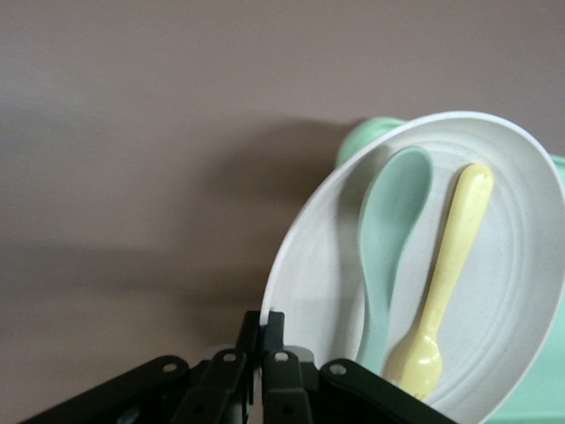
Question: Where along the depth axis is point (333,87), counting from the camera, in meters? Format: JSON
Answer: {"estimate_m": 0.233}

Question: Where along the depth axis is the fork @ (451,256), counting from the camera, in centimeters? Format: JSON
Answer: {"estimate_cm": 18.7}

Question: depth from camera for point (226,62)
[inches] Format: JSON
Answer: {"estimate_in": 8.4}

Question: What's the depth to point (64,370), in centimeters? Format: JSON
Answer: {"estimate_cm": 22.8}

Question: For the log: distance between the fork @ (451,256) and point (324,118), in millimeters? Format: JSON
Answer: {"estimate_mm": 120}

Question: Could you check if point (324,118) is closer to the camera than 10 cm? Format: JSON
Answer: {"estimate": false}

